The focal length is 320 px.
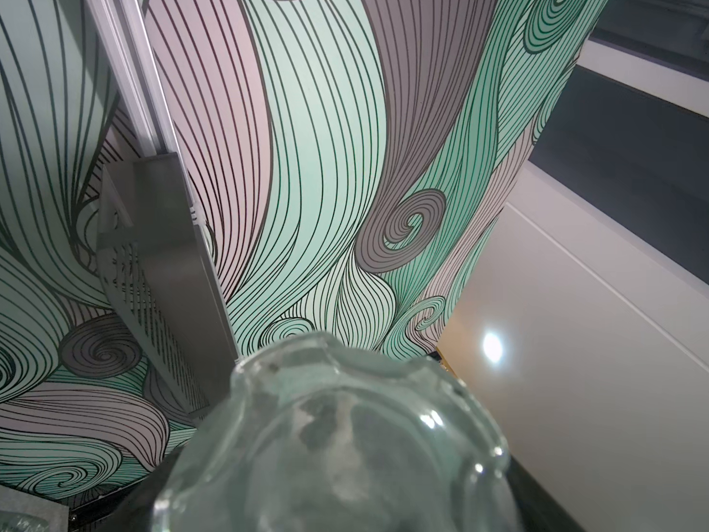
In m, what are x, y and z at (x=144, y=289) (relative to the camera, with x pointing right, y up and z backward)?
(-0.139, -0.015, -0.204)

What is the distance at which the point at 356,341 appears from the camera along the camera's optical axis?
72.5 centimetres

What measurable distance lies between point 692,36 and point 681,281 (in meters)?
1.004

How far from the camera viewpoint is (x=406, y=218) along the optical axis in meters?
0.526

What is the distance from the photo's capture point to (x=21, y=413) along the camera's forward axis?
16.29 inches

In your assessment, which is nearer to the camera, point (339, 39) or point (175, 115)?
point (175, 115)

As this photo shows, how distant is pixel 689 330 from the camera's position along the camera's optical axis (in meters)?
1.698

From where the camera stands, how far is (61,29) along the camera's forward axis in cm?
21.5

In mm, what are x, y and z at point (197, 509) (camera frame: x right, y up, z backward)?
(-36, -52, -71)

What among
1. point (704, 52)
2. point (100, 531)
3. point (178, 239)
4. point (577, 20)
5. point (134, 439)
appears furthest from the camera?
point (704, 52)

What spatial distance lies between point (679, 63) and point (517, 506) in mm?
2156

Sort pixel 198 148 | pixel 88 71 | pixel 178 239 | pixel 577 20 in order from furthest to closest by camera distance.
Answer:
pixel 577 20, pixel 198 148, pixel 88 71, pixel 178 239

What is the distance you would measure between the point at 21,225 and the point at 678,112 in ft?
7.704

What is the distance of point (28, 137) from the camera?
242 millimetres

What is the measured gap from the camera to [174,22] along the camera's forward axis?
0.793 ft

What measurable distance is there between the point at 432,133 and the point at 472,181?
146 mm

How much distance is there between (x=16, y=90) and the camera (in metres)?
0.223

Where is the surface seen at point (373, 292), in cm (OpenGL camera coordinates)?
(3.4, -4.8, -62.6)

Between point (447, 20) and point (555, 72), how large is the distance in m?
0.230

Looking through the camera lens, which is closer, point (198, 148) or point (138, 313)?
point (138, 313)

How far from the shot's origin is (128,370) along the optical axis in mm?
457

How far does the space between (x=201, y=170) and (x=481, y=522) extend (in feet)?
1.113

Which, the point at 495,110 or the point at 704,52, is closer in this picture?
the point at 495,110
